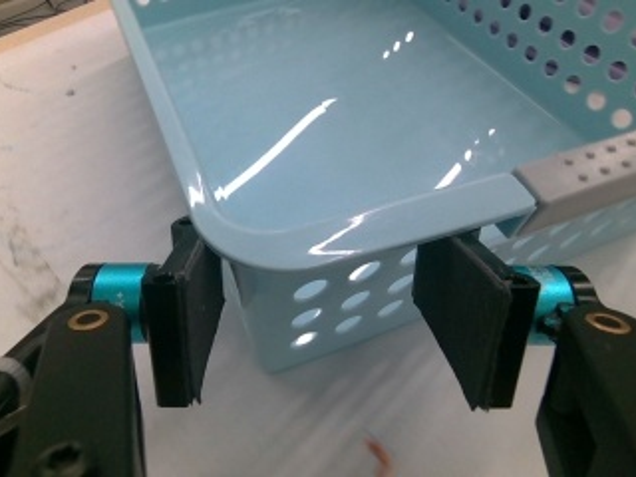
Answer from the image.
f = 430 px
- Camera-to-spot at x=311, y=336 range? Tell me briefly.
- Roughly 5.2 inches.
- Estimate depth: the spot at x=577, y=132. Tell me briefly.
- It's about 9.5 inches away.
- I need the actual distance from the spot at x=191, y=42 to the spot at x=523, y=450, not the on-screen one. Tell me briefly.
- The distance is about 11.5 inches.
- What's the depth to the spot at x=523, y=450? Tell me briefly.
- I'd say 5.5 inches.
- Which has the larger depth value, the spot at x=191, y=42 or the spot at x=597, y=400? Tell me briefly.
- The spot at x=191, y=42 is deeper.
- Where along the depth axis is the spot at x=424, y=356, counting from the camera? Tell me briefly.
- The depth is 6.2 inches.
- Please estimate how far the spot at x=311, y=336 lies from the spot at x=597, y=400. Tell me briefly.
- Looks like 3.2 inches.
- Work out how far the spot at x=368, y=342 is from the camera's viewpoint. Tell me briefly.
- It's 6.4 inches away.
